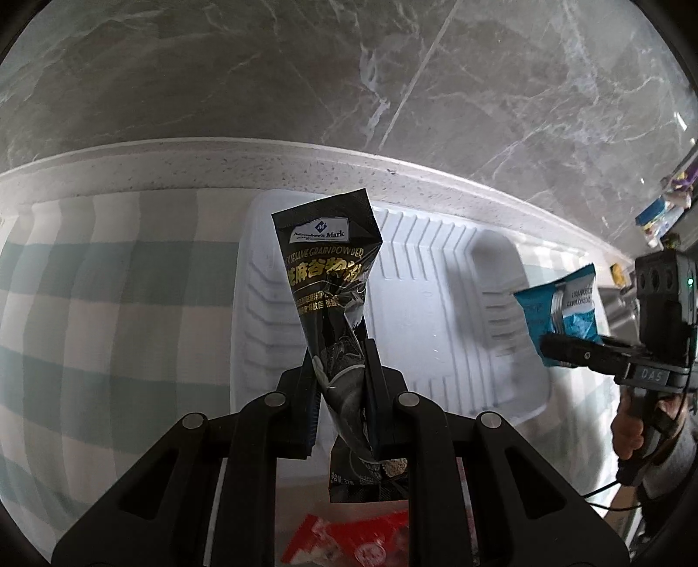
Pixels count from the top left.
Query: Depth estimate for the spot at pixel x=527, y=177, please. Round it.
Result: 22 cm
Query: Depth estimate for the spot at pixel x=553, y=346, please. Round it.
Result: 15 cm
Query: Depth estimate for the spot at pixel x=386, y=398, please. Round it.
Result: 8 cm
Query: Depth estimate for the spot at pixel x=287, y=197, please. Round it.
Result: 17 cm
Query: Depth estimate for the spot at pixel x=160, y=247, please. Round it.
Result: 16 cm
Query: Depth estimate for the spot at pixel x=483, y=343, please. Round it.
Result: 22 cm
